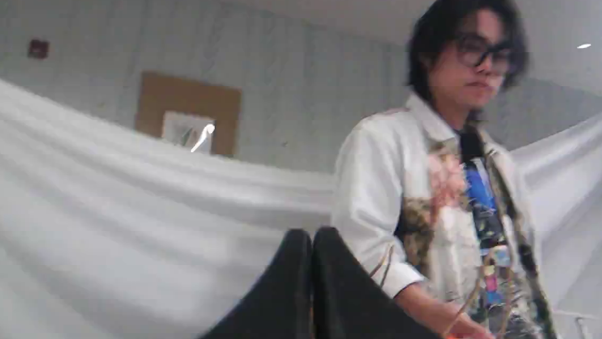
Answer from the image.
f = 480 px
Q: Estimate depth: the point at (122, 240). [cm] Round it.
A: It's about 110cm away.
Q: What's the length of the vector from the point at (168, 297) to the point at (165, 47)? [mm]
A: approx 2550mm
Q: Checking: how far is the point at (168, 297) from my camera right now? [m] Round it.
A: That's 1.12m.
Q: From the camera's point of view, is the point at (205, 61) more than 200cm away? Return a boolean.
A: true
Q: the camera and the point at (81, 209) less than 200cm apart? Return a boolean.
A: true
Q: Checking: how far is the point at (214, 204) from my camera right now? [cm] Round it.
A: Looks like 115cm.
